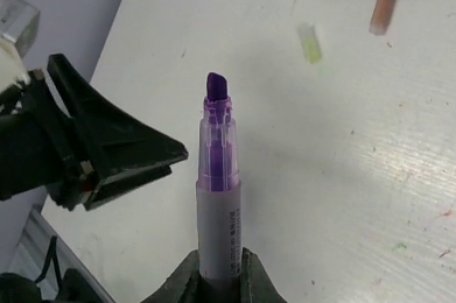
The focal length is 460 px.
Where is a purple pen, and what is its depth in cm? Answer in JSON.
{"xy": [219, 184], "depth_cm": 10.7}
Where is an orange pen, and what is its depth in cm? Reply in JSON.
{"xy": [385, 20], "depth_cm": 37.5}
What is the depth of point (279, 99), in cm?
44.0
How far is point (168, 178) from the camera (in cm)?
53.6
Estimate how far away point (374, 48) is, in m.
0.378
